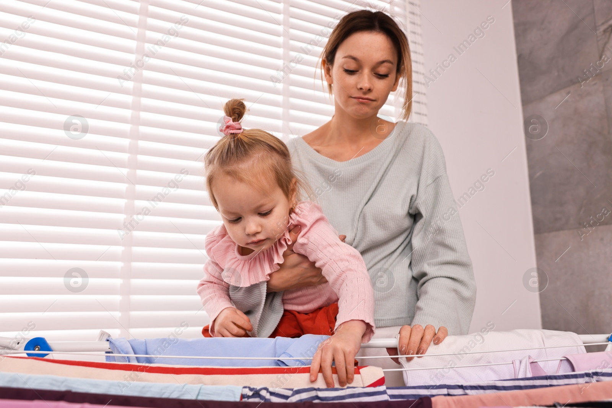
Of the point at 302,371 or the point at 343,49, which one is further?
the point at 343,49

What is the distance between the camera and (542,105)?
1968mm

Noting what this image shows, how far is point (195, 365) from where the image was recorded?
70cm

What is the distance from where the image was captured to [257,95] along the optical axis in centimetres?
166

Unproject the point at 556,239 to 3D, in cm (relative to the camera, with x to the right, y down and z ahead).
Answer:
(103, 14, 191)

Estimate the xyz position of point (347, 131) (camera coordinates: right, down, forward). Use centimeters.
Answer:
(11, -20, 125)

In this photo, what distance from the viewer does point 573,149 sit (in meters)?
1.81

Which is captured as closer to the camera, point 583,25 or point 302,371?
point 302,371

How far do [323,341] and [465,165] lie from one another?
1407mm

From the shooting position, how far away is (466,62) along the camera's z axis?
6.59 feet

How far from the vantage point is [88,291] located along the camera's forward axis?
1.31 meters

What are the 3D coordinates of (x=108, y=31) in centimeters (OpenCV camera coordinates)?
(-61, -53, 144)

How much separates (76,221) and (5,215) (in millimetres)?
171

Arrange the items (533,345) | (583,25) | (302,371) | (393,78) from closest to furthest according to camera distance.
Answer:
(302,371) < (533,345) < (393,78) < (583,25)

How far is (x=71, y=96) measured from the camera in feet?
4.46

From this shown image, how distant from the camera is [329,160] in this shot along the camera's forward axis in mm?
1197

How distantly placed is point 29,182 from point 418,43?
151cm

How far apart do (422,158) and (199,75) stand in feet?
2.72

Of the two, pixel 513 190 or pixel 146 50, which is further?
pixel 513 190

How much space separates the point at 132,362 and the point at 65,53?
104 centimetres

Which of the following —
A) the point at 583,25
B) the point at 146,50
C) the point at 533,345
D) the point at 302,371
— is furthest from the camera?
the point at 583,25

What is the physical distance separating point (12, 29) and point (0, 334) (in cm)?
85

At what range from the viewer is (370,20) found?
1160mm
